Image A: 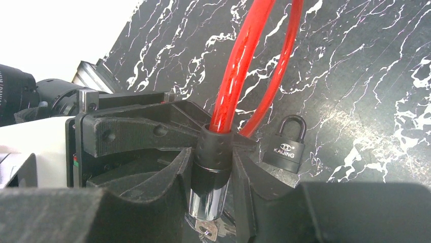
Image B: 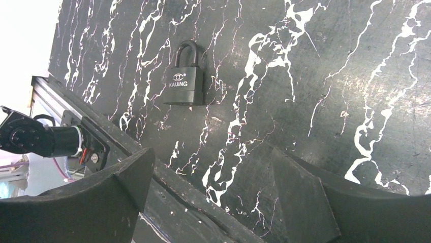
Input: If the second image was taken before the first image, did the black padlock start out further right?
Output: no
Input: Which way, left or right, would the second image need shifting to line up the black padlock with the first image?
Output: right
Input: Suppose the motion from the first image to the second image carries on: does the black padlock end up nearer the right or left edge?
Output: left
